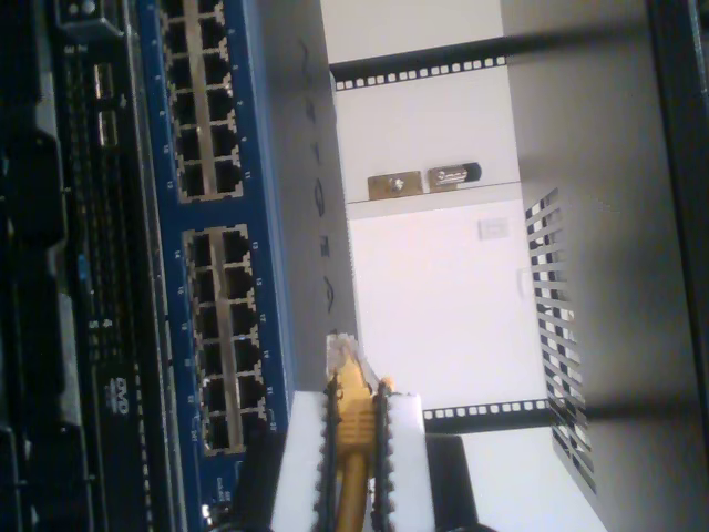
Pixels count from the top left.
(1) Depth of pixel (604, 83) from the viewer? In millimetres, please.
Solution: 334
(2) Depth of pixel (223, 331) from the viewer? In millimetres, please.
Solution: 261
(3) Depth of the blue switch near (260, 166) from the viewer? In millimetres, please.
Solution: 263
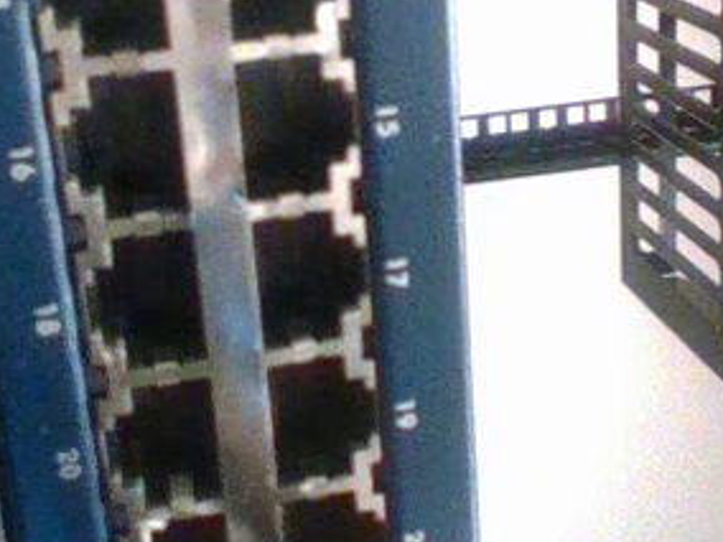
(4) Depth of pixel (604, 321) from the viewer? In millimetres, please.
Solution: 3072
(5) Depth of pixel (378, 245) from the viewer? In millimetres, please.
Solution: 138
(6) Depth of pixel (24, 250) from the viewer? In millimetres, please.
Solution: 131
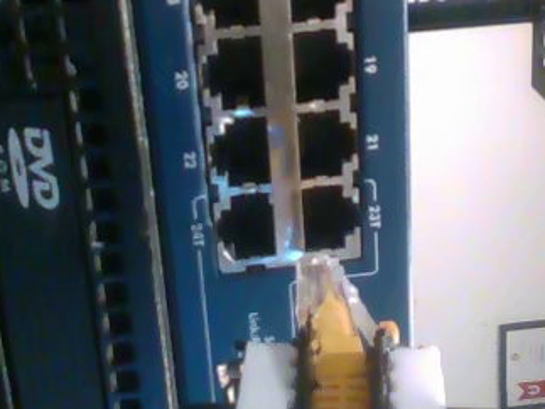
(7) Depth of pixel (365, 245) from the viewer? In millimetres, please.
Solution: 184
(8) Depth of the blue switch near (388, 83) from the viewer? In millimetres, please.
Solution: 171
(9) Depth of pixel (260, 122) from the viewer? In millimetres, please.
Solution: 172
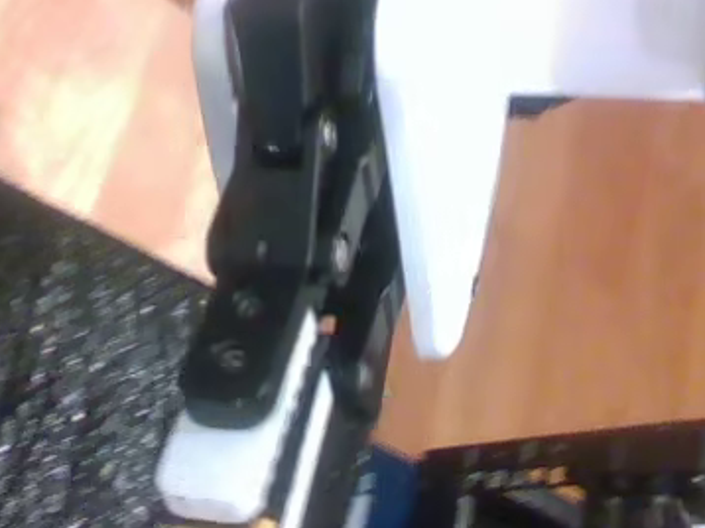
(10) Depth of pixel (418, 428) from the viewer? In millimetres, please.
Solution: 2022
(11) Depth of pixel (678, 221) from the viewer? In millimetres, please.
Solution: 2641
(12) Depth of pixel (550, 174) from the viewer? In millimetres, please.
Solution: 2389
